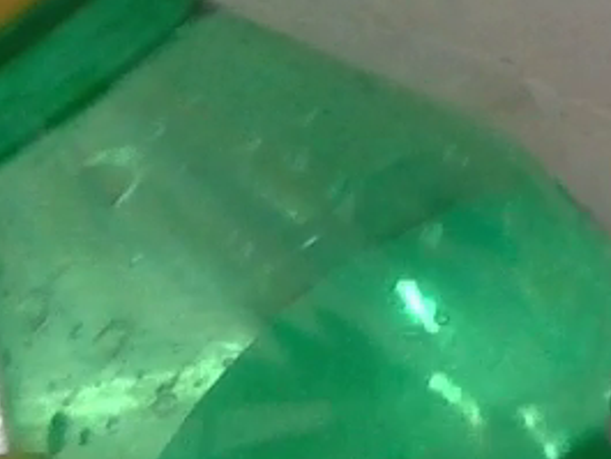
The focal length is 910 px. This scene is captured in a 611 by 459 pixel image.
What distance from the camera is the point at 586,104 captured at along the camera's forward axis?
10.6 cm

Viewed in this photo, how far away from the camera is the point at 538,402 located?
0.064m

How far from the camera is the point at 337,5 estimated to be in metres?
0.103

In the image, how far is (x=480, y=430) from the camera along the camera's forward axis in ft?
0.210

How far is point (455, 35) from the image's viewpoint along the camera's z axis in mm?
103

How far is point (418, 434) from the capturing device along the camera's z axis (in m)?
0.065
